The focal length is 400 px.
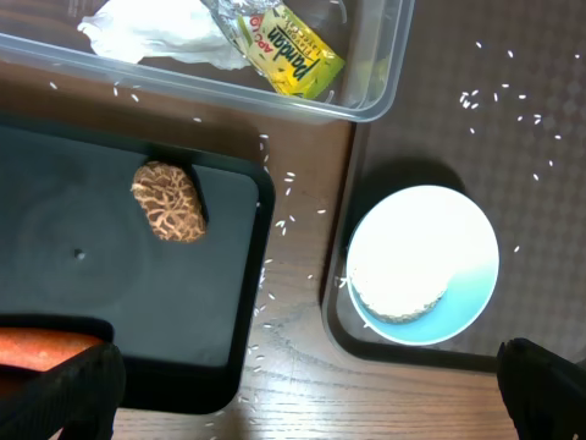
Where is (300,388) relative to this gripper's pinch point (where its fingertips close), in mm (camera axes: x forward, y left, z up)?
(243, -3, -110)

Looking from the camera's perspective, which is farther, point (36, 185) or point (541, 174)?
point (541, 174)

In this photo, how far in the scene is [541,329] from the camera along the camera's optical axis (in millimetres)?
357

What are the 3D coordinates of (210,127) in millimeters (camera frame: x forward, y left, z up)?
(308, 63, 71)

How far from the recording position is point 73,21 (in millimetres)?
285

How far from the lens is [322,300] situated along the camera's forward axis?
0.331 meters

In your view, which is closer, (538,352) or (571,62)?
(538,352)

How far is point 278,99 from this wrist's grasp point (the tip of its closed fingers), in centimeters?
15.9

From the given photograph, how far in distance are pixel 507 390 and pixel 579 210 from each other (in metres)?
0.340

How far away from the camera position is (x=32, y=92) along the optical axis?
29.2 centimetres

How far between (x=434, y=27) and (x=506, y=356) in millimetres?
303

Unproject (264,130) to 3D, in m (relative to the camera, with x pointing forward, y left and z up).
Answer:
(0.313, 0.022, 0.070)

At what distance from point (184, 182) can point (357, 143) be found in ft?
0.450

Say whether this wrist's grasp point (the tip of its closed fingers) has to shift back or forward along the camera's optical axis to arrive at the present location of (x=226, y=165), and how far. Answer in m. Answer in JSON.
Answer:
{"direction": "forward", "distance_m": 0.209}

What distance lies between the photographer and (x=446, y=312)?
0.315 m

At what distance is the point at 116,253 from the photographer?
1.006 ft

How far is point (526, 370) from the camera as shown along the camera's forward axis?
0.081m

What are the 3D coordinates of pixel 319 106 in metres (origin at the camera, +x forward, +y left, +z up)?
(0.223, -0.015, 0.063)

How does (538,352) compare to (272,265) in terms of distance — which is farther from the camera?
(272,265)

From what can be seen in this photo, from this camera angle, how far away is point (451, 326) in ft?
0.989

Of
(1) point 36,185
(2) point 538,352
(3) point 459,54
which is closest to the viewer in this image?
(2) point 538,352

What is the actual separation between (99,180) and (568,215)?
0.399 meters

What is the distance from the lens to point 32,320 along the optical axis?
11.97 inches

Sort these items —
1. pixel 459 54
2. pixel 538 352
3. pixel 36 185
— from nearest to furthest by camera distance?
1. pixel 538 352
2. pixel 36 185
3. pixel 459 54

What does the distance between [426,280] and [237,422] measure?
199 millimetres

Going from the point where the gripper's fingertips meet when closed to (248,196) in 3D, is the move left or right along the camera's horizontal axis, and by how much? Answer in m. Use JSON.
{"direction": "left", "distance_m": 0.038}

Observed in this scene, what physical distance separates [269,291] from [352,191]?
10.6cm
